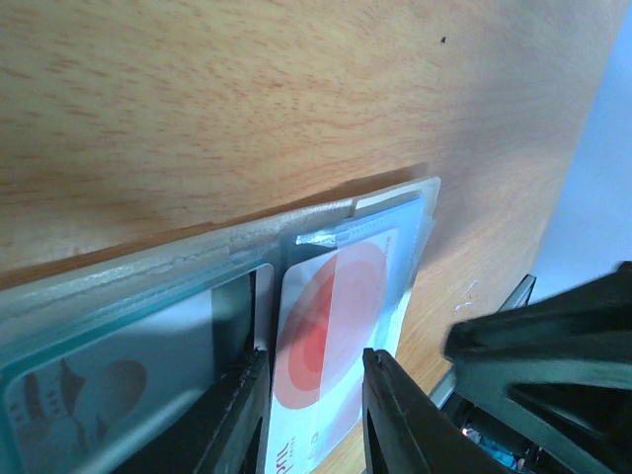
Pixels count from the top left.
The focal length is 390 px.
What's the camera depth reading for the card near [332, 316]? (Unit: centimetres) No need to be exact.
11 centimetres

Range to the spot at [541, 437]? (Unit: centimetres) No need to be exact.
13 centimetres

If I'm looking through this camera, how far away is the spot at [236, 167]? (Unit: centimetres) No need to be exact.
8 centimetres

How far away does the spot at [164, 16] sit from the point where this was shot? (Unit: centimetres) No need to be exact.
6 centimetres

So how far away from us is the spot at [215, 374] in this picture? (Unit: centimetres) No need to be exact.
9 centimetres

